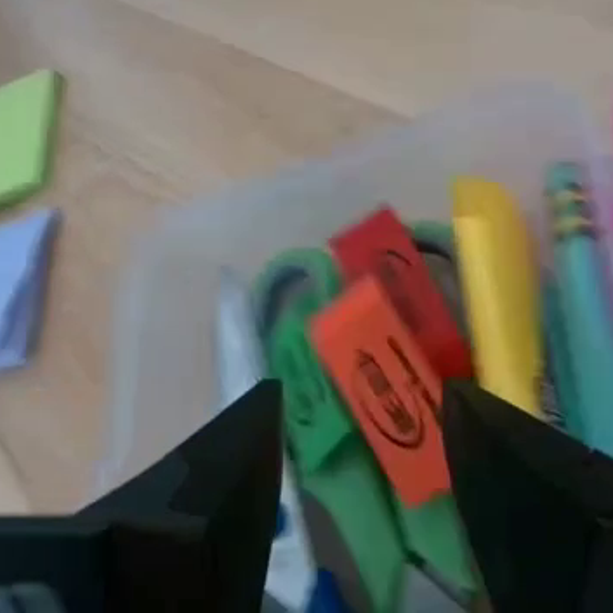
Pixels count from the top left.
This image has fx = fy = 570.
If you had to point to where the box near column 183, row 264 is, would you point right or left of centre?

left

If you cut the photo in half but wanted to keep the part of the box near column 183, row 264, which half would you keep, left or right?

left

